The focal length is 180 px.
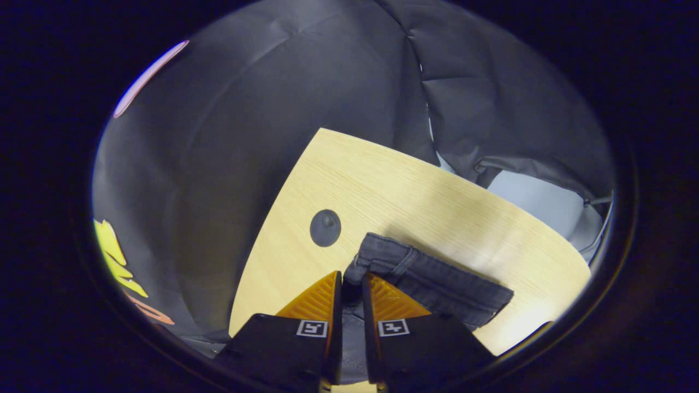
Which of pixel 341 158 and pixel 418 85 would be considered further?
pixel 418 85

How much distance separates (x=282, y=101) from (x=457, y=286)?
37.9 centimetres

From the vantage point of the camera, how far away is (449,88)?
1.277ft

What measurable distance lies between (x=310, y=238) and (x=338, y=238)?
0.054m

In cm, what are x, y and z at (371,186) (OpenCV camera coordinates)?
(2.5, -2.0, 21.3)

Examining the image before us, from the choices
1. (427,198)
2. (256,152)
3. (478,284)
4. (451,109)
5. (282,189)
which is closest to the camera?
(478,284)

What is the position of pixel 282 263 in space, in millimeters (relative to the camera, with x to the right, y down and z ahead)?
(-121, 125, 276)

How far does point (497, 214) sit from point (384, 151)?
0.521ft

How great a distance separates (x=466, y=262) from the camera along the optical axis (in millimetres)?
127

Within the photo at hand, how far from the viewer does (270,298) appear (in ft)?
0.901

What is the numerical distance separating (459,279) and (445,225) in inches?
2.38

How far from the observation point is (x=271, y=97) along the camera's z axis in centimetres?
22.6

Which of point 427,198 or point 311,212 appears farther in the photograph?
point 311,212

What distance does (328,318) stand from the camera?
0.075 metres

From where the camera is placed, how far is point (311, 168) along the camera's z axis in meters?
0.293

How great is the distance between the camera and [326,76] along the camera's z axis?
25.4 cm

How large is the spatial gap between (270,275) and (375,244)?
0.864 feet

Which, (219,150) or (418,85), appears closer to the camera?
(219,150)

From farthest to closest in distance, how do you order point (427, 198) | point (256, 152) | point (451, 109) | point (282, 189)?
point (451, 109) → point (282, 189) → point (256, 152) → point (427, 198)

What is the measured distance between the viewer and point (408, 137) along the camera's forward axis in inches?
23.03

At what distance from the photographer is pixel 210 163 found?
0.212 m

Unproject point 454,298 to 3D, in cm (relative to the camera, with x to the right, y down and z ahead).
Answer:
(9.2, 9.8, 11.1)

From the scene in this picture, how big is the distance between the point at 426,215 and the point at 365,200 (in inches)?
3.05
